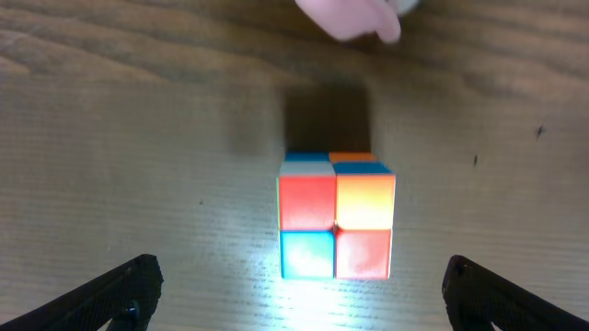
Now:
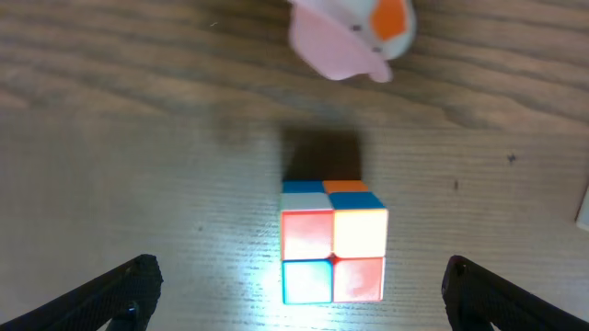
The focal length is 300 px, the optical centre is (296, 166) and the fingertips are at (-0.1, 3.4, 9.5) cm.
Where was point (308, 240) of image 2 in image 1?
[308, 208]
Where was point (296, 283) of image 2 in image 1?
[296, 256]
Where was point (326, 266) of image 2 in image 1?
[328, 238]
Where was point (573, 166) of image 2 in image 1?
out of view
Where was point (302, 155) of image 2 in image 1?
[306, 125]
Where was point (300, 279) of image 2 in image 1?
[300, 251]
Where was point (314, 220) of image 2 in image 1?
[314, 186]
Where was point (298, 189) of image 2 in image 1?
[301, 158]
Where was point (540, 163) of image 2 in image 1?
[571, 137]
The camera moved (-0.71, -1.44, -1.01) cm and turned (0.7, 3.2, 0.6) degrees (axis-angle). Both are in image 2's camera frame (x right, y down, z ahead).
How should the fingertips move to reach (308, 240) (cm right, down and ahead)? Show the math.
In image 1: (308, 208)
Lens distortion: small
Corrected for the turn = (308, 208) rotated by (-0.7, -3.2, -0.6) degrees = (292, 212)
Shift in y = 212 - 240 = -28 px
Pixels from centre = 212 - 166 = 46 px
Depth = (focal length * move down - pixels from centre * move ahead) / shift = (300 * (-1.44) - 46 * (-1.01)) / (-28) = (-432 - (-46.46)) / (-28) = -385.54 / (-28) = 13.8 cm
Right of the camera = (x - centre x) * depth / focal length = (308 - 296) * 13.8 / 300 = 0.6 cm
Down from the camera = (y - centre y) * depth / focal length = (240 - 166) * 13.8 / 300 = 3.4 cm
From the fingertips = (right, down, depth) - fingertips = (0.6, 3.4, 13.8) - (-0.1, 3.4, 9.5) = (0.7, 0.0, 4.3) cm
Between the fingers? no
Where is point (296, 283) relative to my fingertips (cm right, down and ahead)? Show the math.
In image 1: (296, 256)
Lens distortion: small
Corrected for the turn = (296, 256) rotated by (-0.7, -3.2, -0.6) degrees = (280, 260)
Shift in y = 260 - 283 = -23 px
Pixels from centre = 260 - 166 = 94 px
Depth = (focal length * move down - pixels from centre * move ahead) / shift = (300 * (-1.44) - 94 * (-1.01)) / (-23) = (-432 - (-94.94)) / (-23) = -337.06 / (-23) = 14.7 cm
Right of the camera = (x - centre x) * depth / focal length = (296 - 296) * 14.7 / 300 = 0.0 cm
Down from the camera = (y - centre y) * depth / focal length = (283 - 166) * 14.7 / 300 = 5.7 cm
From the fingertips = (right, down, depth) - fingertips = (0.0, 5.7, 14.7) - (-0.1, 3.4, 9.5) = (0.1, 2.3, 5.2) cm
Between the fingers? no
